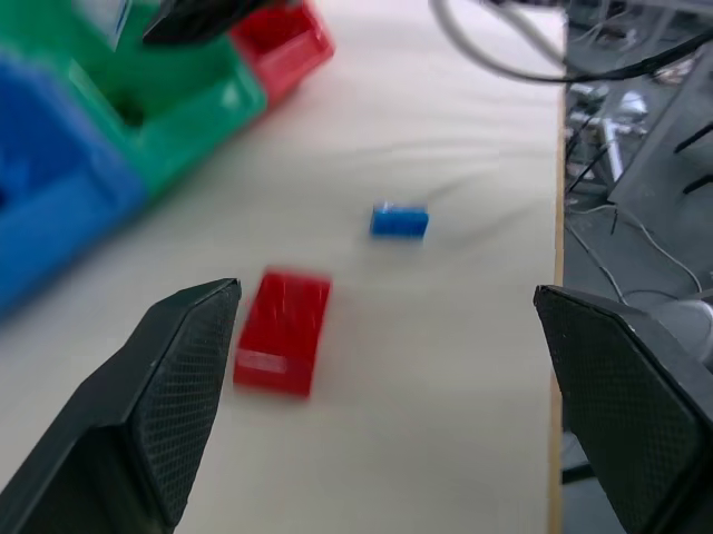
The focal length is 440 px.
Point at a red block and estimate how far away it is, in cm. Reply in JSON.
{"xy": [283, 330], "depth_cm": 18.1}
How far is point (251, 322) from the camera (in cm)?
18.2
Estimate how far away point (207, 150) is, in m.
0.256
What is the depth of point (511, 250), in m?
0.253
